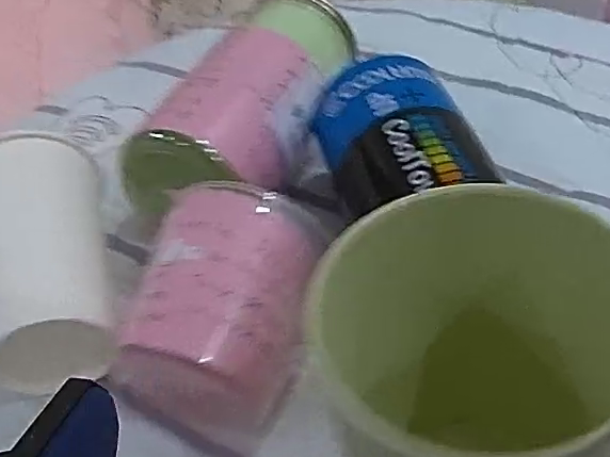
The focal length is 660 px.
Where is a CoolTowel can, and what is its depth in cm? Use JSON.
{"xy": [395, 137], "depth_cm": 24.9}
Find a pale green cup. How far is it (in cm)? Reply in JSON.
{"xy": [496, 321], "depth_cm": 18.9}
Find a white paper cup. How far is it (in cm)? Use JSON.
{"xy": [28, 200], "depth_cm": 22.4}
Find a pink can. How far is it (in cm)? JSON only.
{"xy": [211, 325], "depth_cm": 19.7}
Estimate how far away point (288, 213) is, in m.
0.227
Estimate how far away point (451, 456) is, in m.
0.112
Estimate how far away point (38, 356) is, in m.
0.209
